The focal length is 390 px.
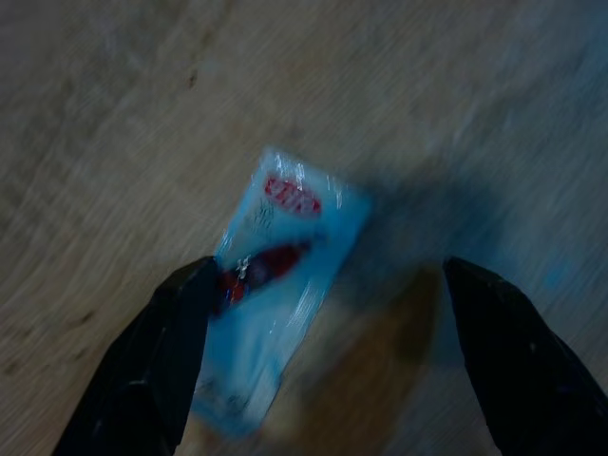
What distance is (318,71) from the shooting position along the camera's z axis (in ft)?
0.385

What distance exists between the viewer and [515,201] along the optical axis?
11.3 cm

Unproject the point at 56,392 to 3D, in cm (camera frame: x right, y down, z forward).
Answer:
(-7.6, 5.1, 11.5)

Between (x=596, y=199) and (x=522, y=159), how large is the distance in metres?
0.024

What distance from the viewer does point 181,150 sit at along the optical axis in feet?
0.394

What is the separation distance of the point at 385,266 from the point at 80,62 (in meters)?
0.117

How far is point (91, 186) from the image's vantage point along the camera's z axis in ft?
0.391

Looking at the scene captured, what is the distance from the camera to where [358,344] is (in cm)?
11.3

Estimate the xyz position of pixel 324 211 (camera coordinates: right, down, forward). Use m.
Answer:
(0.005, -0.004, 0.113)

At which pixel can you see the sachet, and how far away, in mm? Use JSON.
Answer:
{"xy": [276, 266], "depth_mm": 113}

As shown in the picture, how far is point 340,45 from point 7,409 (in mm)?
151

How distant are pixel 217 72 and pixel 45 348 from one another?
101mm

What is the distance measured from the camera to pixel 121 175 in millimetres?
119

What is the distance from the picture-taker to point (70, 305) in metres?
0.116

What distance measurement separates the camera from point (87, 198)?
11.9 cm
